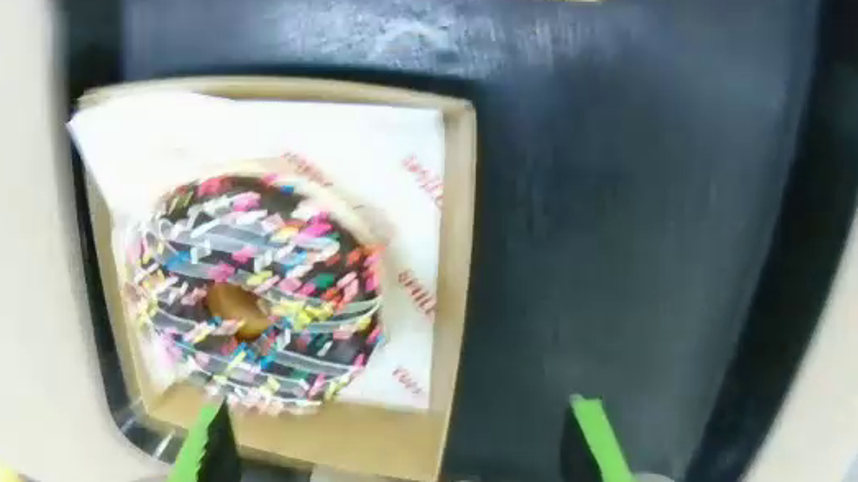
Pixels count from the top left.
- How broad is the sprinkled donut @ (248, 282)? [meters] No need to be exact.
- Something like 0.09 meters.
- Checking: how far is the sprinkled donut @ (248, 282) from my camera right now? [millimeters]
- It's roughly 191 millimeters from the lens.
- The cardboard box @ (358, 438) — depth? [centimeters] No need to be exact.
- Looks like 23 centimeters.
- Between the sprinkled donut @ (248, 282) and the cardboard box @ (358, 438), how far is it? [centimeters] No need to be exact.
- Just about 8 centimeters.
